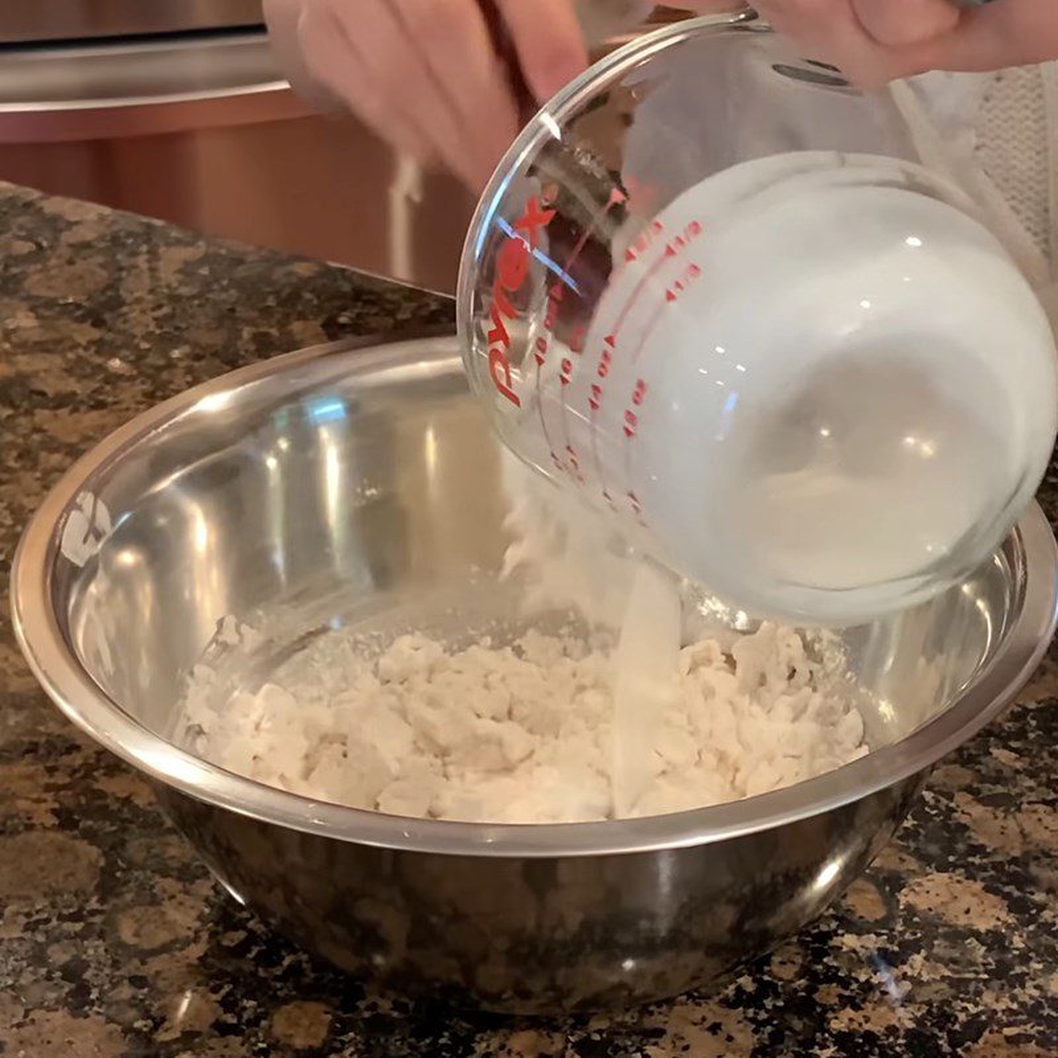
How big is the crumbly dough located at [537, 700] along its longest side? approx. 16.1 centimetres
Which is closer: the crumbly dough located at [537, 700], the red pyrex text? the red pyrex text
